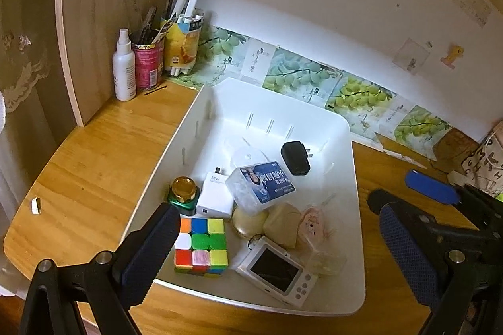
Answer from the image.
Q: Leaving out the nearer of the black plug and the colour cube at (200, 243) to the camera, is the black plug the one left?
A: Yes
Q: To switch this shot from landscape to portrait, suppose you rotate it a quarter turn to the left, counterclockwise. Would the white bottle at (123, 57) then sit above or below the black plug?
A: Below
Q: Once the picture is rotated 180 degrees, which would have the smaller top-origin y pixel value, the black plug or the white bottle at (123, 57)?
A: The black plug
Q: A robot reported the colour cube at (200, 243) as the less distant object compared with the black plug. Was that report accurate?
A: Yes
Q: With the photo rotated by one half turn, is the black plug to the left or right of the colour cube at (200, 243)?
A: Left
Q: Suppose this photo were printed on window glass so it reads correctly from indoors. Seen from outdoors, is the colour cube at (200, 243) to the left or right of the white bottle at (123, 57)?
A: Left
